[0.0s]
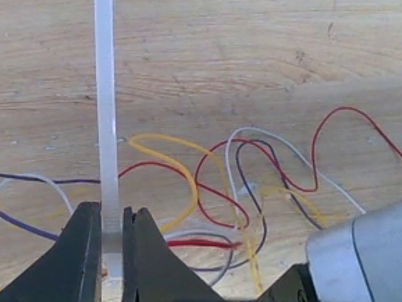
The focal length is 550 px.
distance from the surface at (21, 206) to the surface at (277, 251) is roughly 19.6 centimetres
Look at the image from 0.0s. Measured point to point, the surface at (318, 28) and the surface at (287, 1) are 3.6 centimetres apart.
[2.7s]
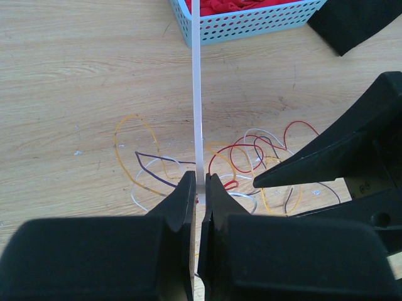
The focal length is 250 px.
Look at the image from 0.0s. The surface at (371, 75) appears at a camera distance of 50.3 centimetres.
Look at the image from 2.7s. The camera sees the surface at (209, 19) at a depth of 40.2 centimetres.
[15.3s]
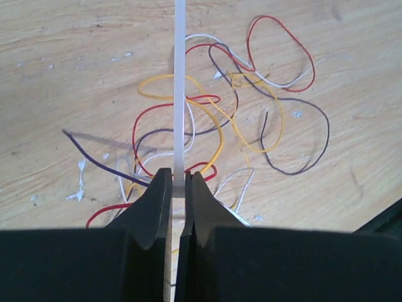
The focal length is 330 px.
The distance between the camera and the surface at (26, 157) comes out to 28.6 centimetres.
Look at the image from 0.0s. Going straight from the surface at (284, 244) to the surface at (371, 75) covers 17.6 centimetres.
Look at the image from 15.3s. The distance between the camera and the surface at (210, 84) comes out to 37.3 centimetres.
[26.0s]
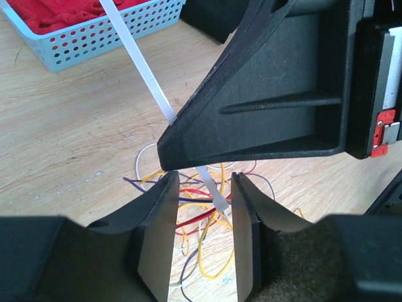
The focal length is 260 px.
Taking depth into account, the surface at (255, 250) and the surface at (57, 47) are 40.9 centimetres apart.
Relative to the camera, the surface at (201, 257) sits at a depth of 35.5 centimetres.
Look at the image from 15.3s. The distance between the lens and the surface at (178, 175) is 13.1 centimetres.
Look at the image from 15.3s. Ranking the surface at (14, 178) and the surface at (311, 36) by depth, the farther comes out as the surface at (311, 36).
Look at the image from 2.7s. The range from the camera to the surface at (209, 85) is 45.3 centimetres.
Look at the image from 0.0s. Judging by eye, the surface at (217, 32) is 46.8 centimetres from the camera.
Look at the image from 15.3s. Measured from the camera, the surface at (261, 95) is 39.9 centimetres away.
